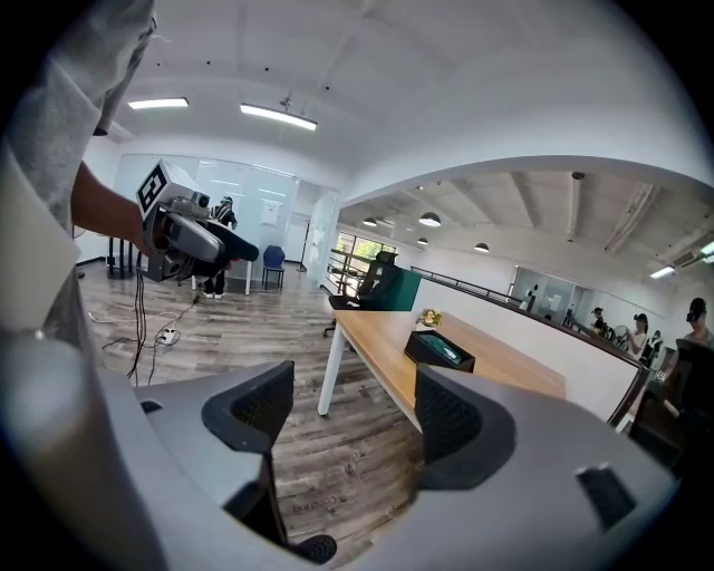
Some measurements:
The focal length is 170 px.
The image puts the spot at (382, 419) at a depth of 1.01 m.
The image puts the spot at (462, 233) at a depth of 6.18 m.
The image puts the spot at (311, 189) at a depth of 4.75 m.
The image puts the spot at (338, 267) at a depth of 4.18 m.
